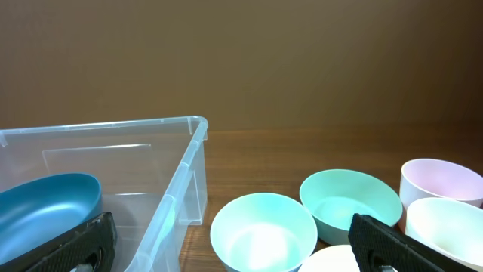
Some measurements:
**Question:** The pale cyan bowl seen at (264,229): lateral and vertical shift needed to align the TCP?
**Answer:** 3.2 cm to the right and 17.8 cm down.

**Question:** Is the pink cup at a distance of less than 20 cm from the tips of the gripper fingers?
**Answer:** No.

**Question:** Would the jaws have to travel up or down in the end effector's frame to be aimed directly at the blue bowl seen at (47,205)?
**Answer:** Move the gripper down.

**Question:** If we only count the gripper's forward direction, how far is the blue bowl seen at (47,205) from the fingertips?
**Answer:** Around 22.1 cm forward.

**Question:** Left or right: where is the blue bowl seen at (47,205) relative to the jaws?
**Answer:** Left.

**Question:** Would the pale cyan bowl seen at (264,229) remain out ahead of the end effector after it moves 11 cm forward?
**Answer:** Yes.

